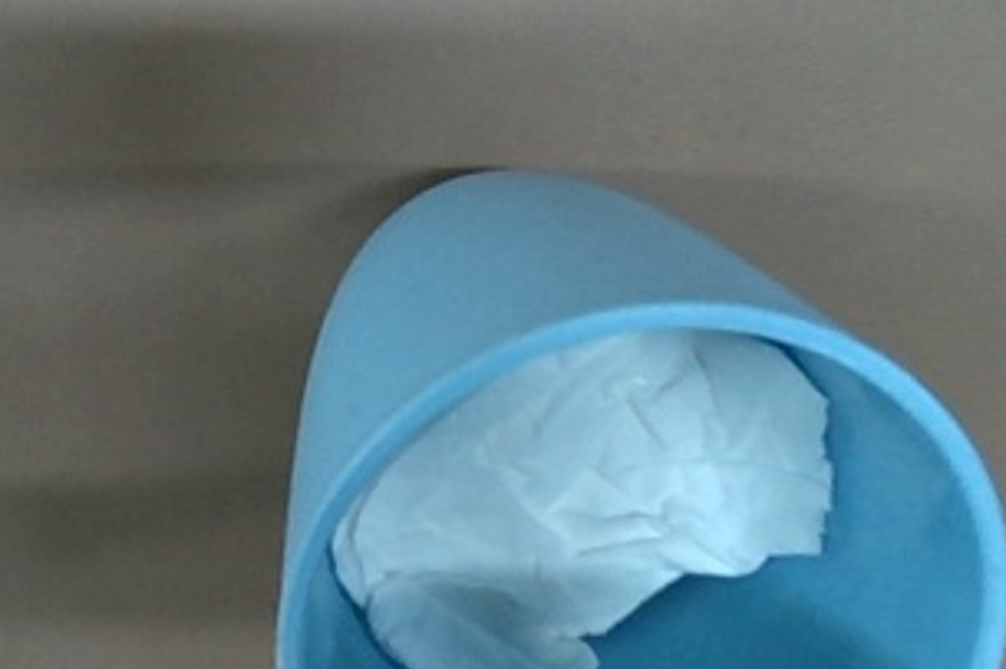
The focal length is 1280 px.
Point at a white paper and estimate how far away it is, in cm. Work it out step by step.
Location: (621, 466)
Edges: (383, 642), (801, 371)
Span in the image = sqrt((801 - 383)^2 + (642 - 371)^2) = 498 px
Actual span: about 6.8 cm
Distance = focal length * actual span / span in the image = 1280 * 6.8 / 498 = 17.5 cm
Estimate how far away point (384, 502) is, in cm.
17.9
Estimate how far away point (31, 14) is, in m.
0.214
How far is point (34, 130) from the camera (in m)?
0.220
